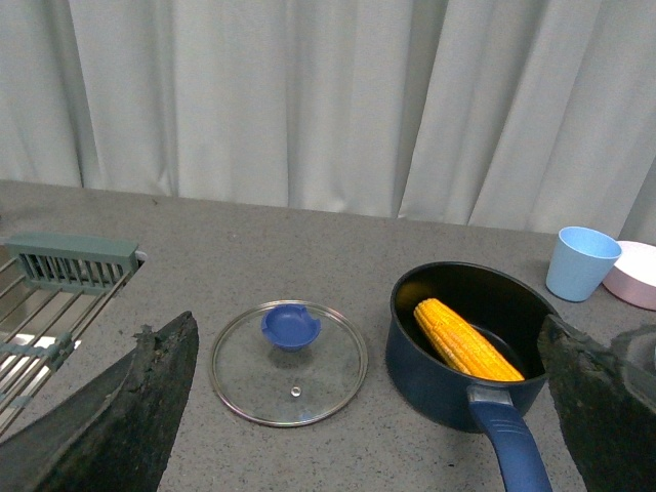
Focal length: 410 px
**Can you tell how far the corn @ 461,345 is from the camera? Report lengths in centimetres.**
39.5 centimetres.

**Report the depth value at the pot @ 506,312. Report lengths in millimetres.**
459 millimetres.

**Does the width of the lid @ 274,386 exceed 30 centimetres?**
No.

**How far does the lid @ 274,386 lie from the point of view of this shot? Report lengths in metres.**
0.415 metres.

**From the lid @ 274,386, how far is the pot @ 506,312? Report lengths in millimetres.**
269 millimetres.

